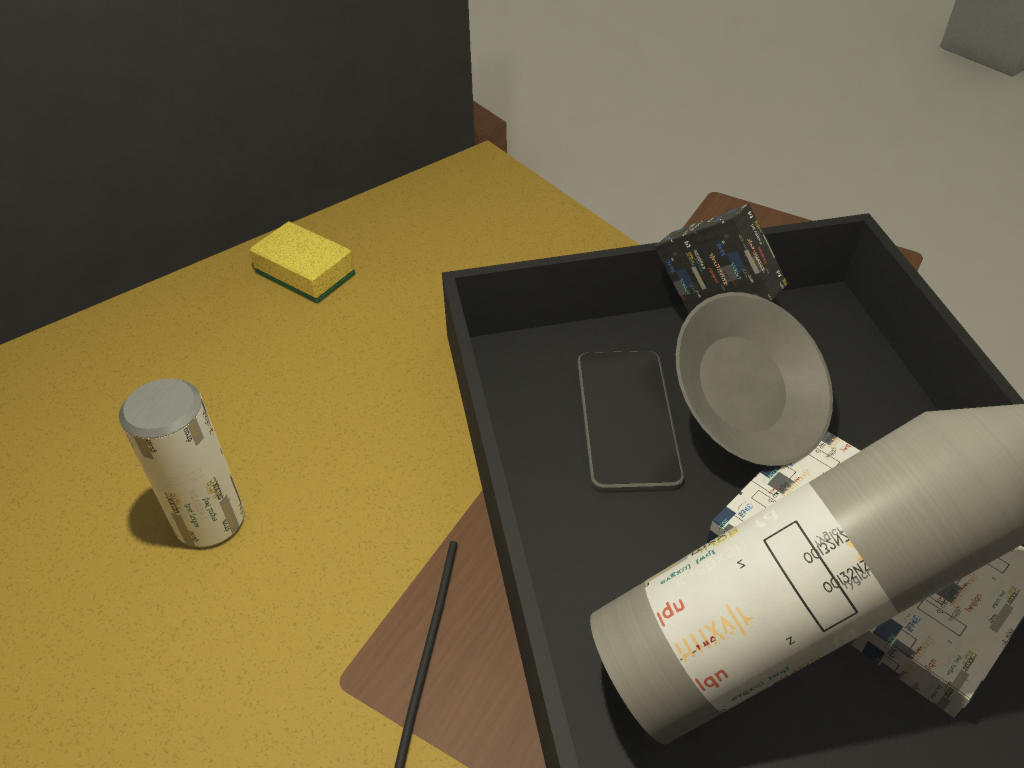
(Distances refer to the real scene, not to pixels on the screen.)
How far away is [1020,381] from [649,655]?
176.2cm

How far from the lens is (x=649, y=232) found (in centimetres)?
232.0

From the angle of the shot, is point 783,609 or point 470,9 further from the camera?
point 470,9

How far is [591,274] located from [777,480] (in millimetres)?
249

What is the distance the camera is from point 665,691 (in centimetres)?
50.6

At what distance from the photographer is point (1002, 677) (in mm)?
589

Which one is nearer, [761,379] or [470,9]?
[761,379]

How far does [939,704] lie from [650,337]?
1.244 ft

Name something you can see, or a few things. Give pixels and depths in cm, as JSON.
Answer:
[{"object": "plate", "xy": [754, 378], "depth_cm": 71.5}, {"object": "box", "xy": [721, 258], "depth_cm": 73.2}]

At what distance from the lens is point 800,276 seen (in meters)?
0.854

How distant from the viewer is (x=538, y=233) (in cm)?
93.6

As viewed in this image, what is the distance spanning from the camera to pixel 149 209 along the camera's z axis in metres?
0.892

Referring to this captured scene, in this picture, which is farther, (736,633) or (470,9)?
(470,9)

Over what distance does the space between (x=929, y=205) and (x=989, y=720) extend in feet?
6.915

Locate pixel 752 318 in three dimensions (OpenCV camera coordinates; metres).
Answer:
(0.195, -0.053, 0.724)

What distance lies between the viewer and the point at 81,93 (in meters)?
0.788

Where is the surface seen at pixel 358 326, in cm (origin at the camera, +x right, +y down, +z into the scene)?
(-14.4, -5.4, 84.0)

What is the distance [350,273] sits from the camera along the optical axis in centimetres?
88.5
